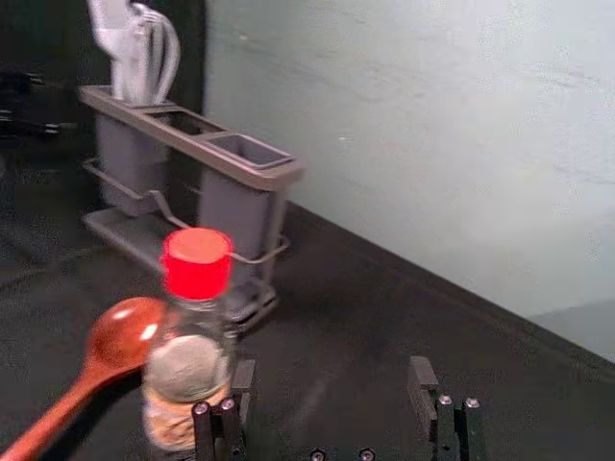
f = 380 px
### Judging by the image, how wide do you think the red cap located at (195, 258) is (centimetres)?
3.0 cm.

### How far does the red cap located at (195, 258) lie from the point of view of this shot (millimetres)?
160 mm.

